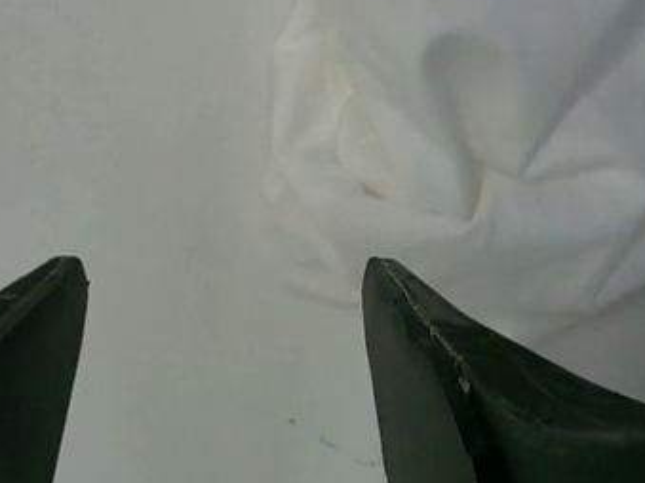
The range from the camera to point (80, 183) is 40 cm.
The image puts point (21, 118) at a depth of 40 cm.
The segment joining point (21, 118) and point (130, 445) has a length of 20 cm.
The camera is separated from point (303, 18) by 30 cm.
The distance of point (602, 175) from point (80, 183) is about 27 cm.
